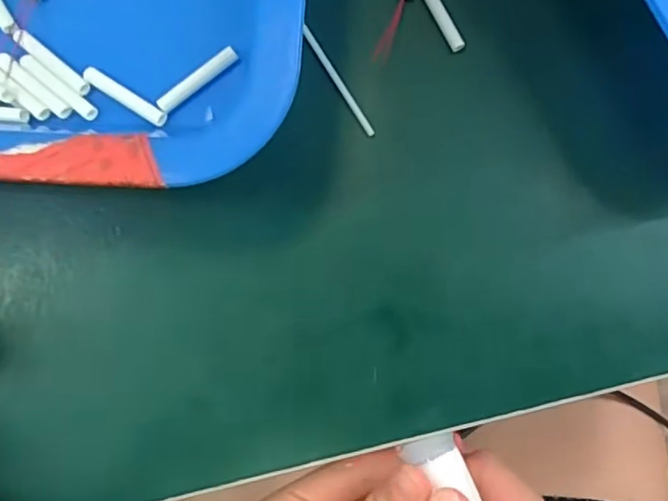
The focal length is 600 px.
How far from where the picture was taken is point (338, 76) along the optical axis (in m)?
0.222

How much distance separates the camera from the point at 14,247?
0.226 m

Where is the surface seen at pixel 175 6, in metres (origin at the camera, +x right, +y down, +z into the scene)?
(-0.053, -0.083, 0.207)

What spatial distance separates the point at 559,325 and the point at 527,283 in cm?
1.9

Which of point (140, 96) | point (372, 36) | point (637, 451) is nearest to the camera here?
point (140, 96)

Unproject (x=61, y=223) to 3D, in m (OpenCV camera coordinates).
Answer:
(-0.095, -0.010, 0.226)

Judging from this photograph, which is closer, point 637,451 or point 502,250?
point 502,250

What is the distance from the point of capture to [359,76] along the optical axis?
0.729 feet

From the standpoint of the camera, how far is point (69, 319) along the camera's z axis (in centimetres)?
22.8

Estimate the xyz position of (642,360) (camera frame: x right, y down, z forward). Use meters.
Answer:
(0.112, 0.040, 0.207)

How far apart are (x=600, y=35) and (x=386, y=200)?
0.344 ft

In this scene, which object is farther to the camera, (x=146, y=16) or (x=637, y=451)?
(x=637, y=451)

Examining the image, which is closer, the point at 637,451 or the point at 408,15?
the point at 408,15

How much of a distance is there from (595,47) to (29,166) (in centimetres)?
19.7

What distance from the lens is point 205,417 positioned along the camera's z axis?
8.80 inches

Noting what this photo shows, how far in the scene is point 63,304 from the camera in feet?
0.746

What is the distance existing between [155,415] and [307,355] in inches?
2.26

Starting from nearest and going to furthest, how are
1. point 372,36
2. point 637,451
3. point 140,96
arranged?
point 140,96
point 372,36
point 637,451

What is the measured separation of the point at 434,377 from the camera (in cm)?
21.4

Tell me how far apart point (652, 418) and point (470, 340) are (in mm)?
293

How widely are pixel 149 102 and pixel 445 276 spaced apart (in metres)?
0.117

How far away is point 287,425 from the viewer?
0.715 ft

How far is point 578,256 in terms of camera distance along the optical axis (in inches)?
8.30
